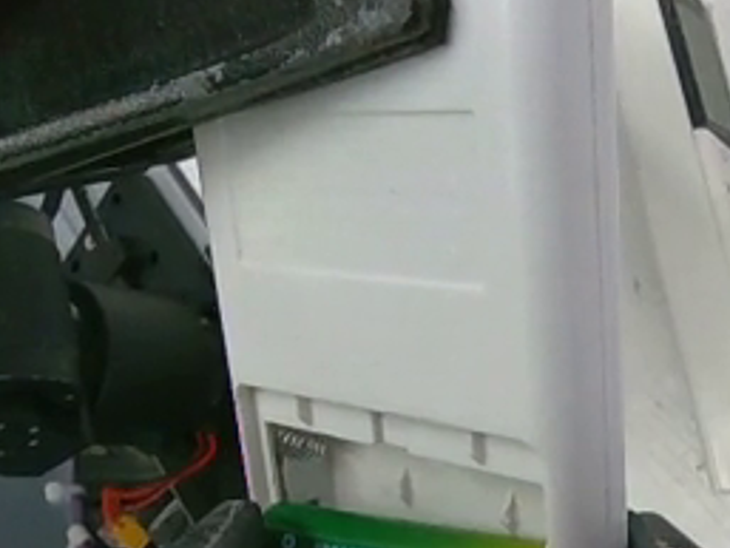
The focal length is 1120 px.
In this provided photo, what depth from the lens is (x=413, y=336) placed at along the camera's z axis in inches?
4.80

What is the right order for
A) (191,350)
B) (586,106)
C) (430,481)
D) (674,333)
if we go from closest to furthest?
1. (586,106)
2. (430,481)
3. (674,333)
4. (191,350)

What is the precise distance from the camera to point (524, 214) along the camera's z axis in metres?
0.11

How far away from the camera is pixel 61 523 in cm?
52.4

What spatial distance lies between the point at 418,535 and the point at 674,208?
203 mm

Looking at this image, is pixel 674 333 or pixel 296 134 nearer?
pixel 296 134

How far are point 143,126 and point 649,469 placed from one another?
24.2 cm

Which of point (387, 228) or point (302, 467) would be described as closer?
point (387, 228)

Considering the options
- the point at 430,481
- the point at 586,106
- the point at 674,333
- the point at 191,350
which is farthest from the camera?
the point at 191,350

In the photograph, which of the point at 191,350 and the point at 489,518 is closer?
the point at 489,518

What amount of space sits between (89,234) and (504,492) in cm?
42.7

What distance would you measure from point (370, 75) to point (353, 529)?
5.5cm

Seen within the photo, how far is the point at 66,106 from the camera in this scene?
0.456ft

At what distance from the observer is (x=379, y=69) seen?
0.12 meters

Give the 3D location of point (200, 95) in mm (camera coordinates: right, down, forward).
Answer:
(-17, -19, 123)

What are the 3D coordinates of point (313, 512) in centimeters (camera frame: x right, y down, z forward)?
(-0.6, 3.1, 14.3)

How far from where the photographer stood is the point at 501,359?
11.5 centimetres

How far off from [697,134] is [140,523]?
27.4 cm

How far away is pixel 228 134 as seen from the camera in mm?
135

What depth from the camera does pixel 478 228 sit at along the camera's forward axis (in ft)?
0.37

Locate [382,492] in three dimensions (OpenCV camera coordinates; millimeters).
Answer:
(2, 27, 137)

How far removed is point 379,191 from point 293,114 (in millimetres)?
14

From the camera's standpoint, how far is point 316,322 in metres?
0.13
